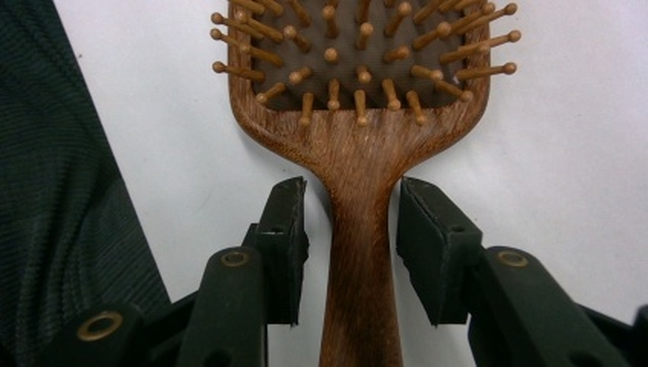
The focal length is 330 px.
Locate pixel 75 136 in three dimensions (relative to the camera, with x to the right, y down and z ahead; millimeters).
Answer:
(-162, -30, 215)

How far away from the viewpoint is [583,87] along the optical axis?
11.5 cm

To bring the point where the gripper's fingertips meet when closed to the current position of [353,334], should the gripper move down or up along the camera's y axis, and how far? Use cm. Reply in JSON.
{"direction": "down", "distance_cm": 3.2}

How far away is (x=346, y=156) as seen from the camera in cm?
8.8

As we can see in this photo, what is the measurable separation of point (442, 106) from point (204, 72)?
0.278 feet

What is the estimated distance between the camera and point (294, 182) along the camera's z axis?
0.093 metres

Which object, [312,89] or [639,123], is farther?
[639,123]

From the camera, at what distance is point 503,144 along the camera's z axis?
114mm

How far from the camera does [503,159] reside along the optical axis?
114mm

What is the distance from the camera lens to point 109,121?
0.396 ft

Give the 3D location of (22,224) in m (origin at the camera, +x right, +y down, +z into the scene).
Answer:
(-0.168, 0.023, 0.184)

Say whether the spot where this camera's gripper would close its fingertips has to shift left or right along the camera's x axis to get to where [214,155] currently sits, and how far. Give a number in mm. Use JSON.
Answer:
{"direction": "left", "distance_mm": 48}

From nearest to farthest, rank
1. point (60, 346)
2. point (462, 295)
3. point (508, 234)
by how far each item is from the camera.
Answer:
point (60, 346) → point (462, 295) → point (508, 234)

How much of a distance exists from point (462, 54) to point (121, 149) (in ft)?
0.379

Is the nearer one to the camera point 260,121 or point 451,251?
point 451,251

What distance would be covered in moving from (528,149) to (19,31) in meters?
0.307

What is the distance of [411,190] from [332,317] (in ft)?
0.128

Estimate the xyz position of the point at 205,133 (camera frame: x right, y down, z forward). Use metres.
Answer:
(-0.042, -0.018, 0.119)

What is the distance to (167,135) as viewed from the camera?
12.0 centimetres

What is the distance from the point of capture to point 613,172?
112 millimetres

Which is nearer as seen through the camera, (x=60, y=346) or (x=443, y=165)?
(x=60, y=346)

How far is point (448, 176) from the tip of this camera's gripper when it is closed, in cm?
3.5

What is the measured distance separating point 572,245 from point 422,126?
0.234 ft

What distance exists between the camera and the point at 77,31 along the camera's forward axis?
0.124 m

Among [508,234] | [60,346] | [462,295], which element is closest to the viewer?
[60,346]

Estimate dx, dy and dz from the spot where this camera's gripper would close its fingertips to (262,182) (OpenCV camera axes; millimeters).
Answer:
(-30, -7, 5)

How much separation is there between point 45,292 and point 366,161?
0.643 feet
